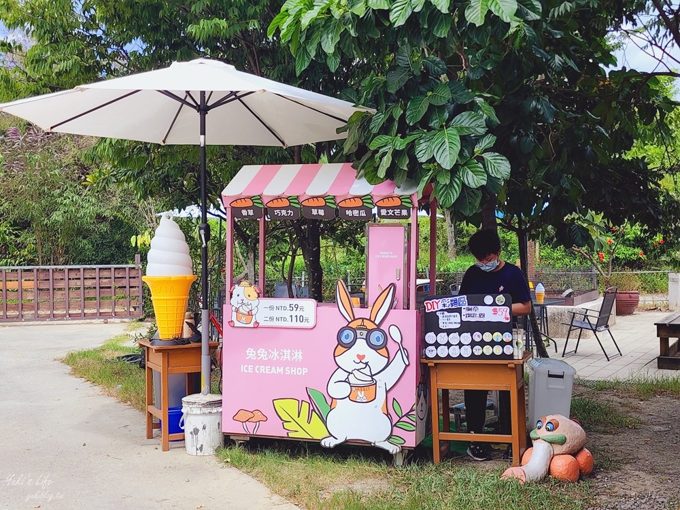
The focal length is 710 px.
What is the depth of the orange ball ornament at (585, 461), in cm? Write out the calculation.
Edge pixels: (581, 449), (589, 474)
Actual size ≈ 16.8 cm
Apparent size = sqrt((589 - 581)^2 + (474 - 449)^2) = 26 px
Depth = focal length * actual size / apparent size = 710 * 16.8 / 26 = 458.8 cm
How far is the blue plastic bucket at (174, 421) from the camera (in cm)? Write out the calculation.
Edge pixels: (175, 406), (176, 434)
Actual size ≈ 21.8 cm
Apparent size = sqrt((176 - 175)^2 + (434 - 406)^2) = 28 px
Depth = focal length * actual size / apparent size = 710 * 21.8 / 28 = 552.8 cm
